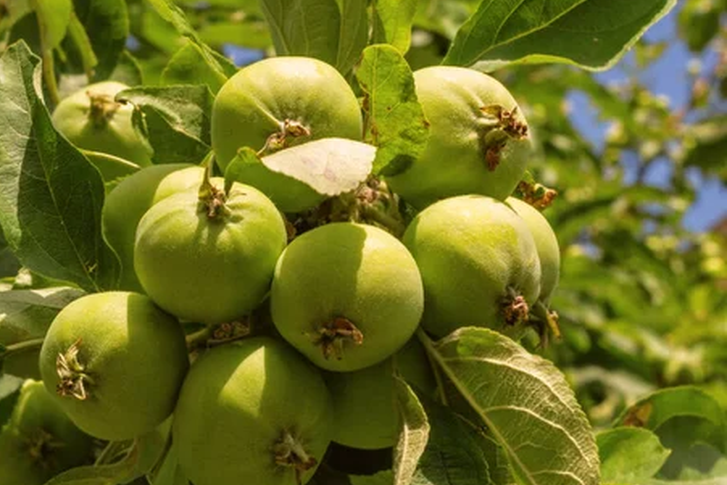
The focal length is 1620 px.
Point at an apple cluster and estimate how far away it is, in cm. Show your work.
Pixel: (290, 276)
Edge pixels: (54, 392), (527, 155)
Span in pixels = √((527 − 54)² + (392 − 155)²) = 529 px
Physical span ≈ 12.6 cm
Depth = focal length × physical span / span in pixels = 1620 × 12.6 / 529 = 38.6 cm
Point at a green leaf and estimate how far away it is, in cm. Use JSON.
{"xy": [535, 443], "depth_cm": 38.5}
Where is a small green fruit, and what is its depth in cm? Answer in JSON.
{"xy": [252, 424], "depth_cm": 37.4}
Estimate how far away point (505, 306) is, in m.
0.389
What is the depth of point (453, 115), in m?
0.399
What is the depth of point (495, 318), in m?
0.390
